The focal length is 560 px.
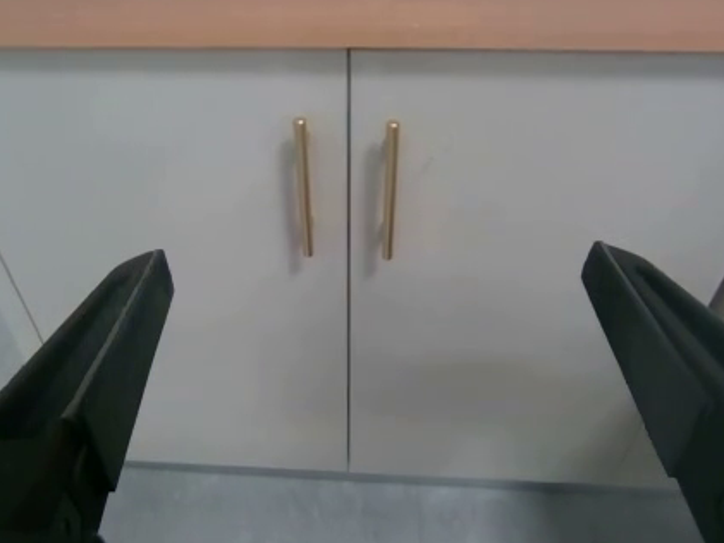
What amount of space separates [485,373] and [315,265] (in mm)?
268

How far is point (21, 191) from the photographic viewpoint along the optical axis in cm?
52.6

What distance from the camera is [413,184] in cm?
52.2

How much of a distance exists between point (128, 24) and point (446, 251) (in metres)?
0.35

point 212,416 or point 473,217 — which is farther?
point 212,416

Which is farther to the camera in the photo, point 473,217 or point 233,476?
point 233,476

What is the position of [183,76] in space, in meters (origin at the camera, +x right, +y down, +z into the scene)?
(-0.150, -0.163, 0.455)

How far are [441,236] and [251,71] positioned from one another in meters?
0.24

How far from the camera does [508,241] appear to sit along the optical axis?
564mm

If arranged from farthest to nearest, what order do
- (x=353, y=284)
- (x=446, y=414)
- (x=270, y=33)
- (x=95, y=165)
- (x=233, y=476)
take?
1. (x=233, y=476)
2. (x=446, y=414)
3. (x=353, y=284)
4. (x=95, y=165)
5. (x=270, y=33)

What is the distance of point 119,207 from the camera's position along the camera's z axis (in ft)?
1.76

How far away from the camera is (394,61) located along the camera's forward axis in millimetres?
447

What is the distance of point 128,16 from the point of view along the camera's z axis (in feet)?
1.48

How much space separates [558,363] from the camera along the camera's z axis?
0.68 meters

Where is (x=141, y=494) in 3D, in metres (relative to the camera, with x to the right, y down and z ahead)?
(-0.368, 0.372, 0.885)

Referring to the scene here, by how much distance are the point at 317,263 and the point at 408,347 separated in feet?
0.54

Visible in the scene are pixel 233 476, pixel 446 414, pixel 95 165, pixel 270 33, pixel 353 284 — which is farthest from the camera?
pixel 233 476

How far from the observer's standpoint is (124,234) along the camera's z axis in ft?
1.83

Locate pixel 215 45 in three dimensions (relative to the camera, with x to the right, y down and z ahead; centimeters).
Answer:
(-11.5, -17.8, 43.1)

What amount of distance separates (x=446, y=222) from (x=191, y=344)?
339mm

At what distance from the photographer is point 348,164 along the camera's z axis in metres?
0.51

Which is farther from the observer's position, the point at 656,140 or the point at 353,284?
the point at 353,284

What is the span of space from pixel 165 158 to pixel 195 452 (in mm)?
485
